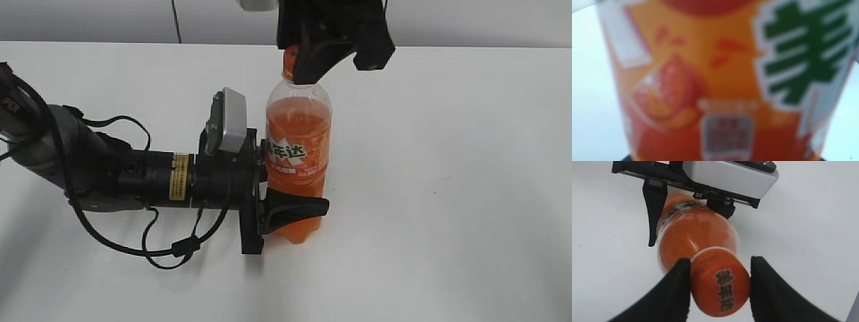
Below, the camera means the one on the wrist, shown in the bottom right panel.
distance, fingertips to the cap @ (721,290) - 10 mm
